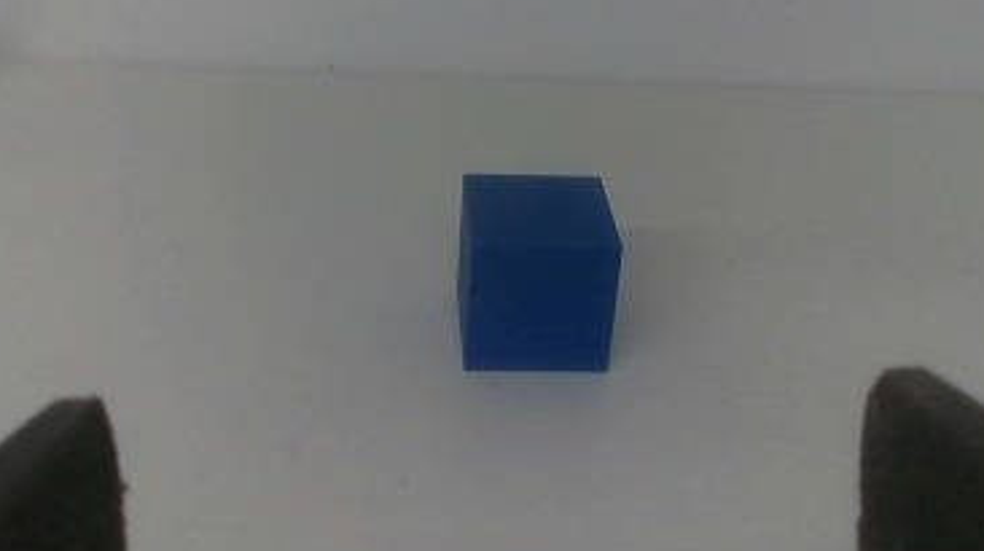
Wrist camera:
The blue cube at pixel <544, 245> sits 0.269 m from the gripper's fingertips.
